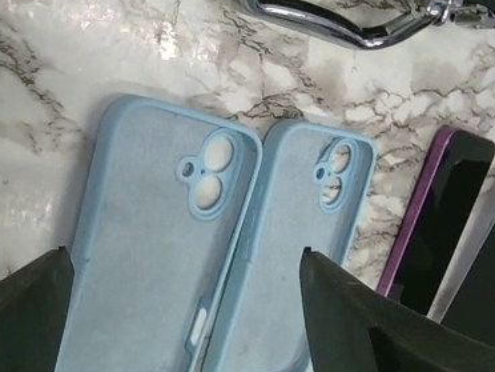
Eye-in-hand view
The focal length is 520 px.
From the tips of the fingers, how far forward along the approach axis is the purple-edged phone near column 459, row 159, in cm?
15.6 cm more.
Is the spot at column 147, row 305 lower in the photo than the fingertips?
Yes.
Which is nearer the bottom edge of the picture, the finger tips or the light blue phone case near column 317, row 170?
The finger tips are closer to the bottom edge than the light blue phone case near column 317, row 170.
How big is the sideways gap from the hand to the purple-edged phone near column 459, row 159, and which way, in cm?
17.2 cm right, more or less.
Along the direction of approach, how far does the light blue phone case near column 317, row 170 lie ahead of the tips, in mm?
Around 103 mm forward.
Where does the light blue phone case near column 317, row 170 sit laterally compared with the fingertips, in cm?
About 6.3 cm right, I think.
